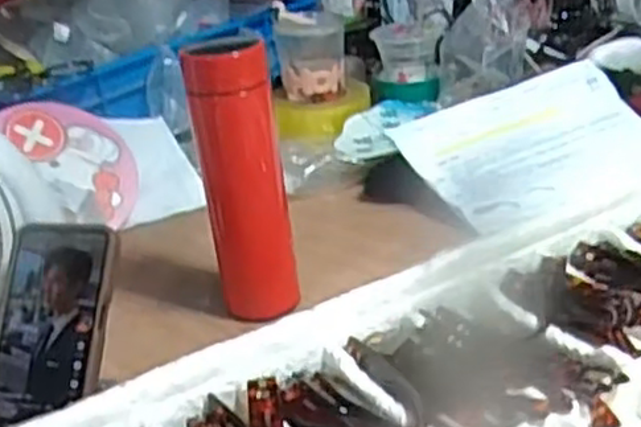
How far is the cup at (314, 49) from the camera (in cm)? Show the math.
Edge pixels: (309, 12), (309, 102)
Actual span: about 11.1 cm
Apparent span = 102 - 12 = 90 px
Focal length: about 860 px
Depth = focal length * actual span / apparent span = 860 * 11.1 / 90 = 106.1 cm
